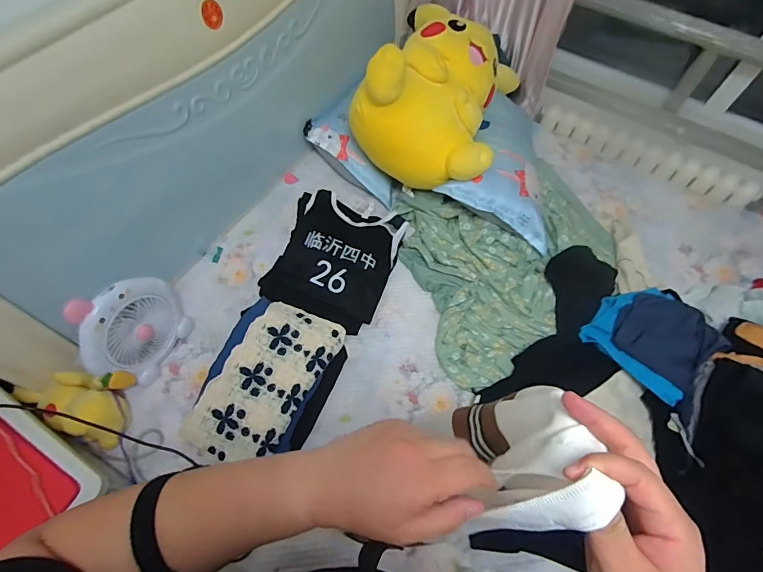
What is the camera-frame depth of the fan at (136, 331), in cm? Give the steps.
Opposite edges: (67, 321), (193, 322)
Real span parallel to the image plane ≈ 31.6 cm
Span in pixels = √((193 - 67)² + (322 - 321)²) = 126 px
Focal length ≈ 410 px
Distance from the camera = focal length · real span / span in pixels = 410 · 31.6 / 126 = 102.8 cm
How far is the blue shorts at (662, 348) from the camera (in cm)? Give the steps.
Opposite edges: (603, 298), (698, 370)
Real span parallel to the image plane ≈ 33.4 cm
Span in pixels = √((698 - 603)² + (370 - 298)²) = 119 px
Distance from the camera = focal length · real span / span in pixels = 410 · 33.4 / 119 = 115.1 cm
